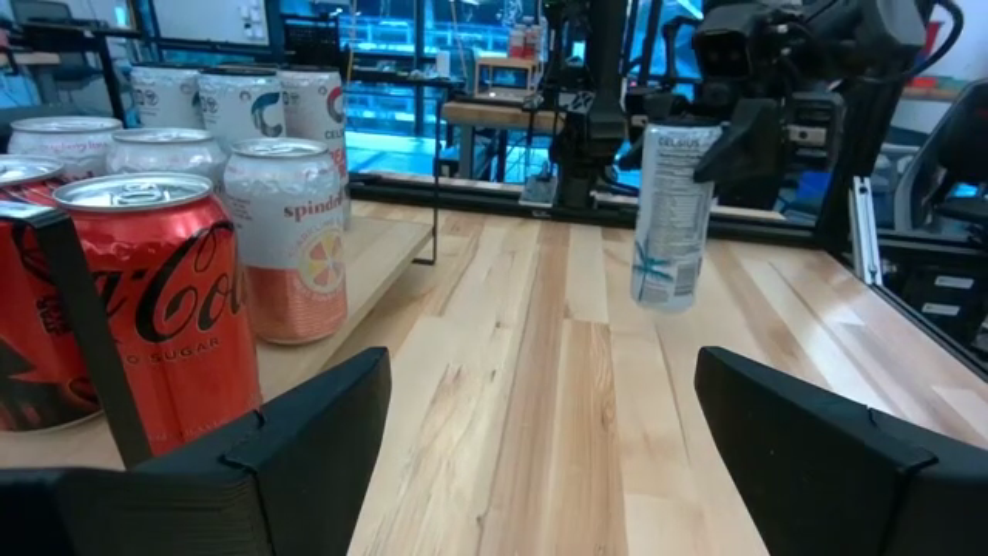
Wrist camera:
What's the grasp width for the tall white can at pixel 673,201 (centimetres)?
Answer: The tall white can at pixel 673,201: about 5.2 centimetres.
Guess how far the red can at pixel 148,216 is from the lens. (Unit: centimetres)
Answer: That's 19.3 centimetres.
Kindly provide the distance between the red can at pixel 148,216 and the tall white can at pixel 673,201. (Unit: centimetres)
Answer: Just about 33.1 centimetres.
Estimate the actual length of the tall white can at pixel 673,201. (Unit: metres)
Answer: That's around 0.148 metres.
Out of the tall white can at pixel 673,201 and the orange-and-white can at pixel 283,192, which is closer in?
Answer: The orange-and-white can is nearer the lens.
